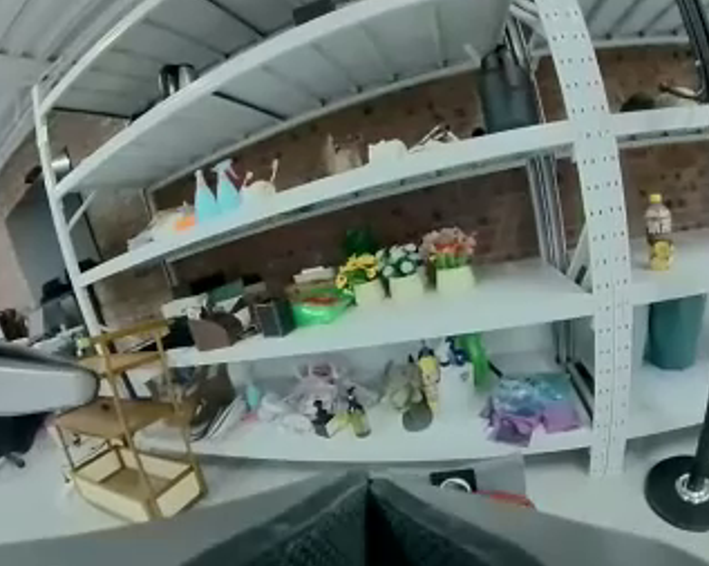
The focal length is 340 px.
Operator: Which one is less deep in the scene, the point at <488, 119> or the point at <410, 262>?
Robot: It looks like the point at <488, 119> is nearer.
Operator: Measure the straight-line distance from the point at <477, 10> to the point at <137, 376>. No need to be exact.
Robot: About 253cm, straight-line.
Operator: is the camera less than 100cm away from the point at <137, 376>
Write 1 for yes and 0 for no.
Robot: 0
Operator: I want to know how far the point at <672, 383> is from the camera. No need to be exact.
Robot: 85cm.
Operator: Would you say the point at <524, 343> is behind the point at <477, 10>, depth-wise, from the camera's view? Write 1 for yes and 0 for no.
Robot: 1
